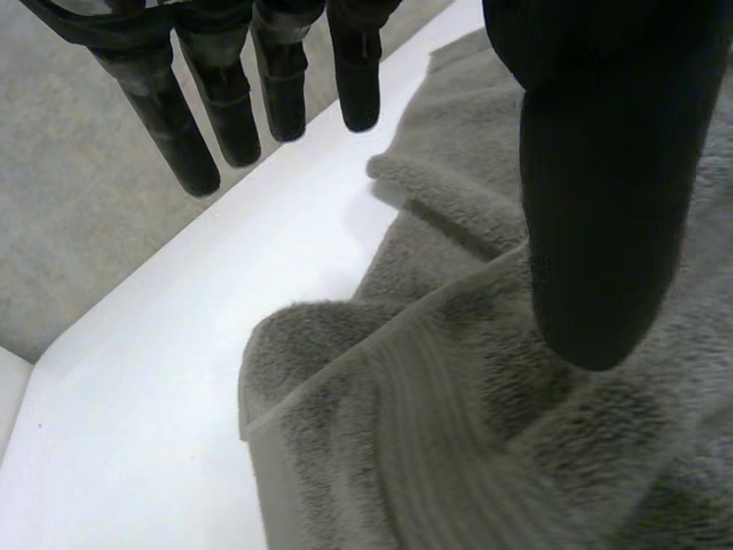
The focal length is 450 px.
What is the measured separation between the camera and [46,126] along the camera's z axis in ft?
1.792

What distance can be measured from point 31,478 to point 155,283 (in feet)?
0.792

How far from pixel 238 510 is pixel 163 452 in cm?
10.0

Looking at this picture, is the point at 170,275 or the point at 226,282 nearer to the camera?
the point at 226,282

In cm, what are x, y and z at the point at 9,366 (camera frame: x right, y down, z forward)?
(-46.5, 11.4, 57.9)

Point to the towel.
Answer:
(459, 435)

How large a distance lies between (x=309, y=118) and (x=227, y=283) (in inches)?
13.40

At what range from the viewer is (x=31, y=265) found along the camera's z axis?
591mm

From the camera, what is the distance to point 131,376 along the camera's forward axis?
0.418 m

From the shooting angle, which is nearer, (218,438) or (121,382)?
(218,438)

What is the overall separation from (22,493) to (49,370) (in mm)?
213

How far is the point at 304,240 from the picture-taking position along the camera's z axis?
1.432 ft

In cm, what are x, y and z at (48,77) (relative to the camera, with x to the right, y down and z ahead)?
(-38.0, -24.0, 53.1)

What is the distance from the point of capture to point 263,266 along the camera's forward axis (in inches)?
17.36

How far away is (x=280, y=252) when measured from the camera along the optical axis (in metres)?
0.443

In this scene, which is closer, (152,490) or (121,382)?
(152,490)

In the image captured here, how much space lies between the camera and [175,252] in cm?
60.3

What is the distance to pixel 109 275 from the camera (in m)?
0.637
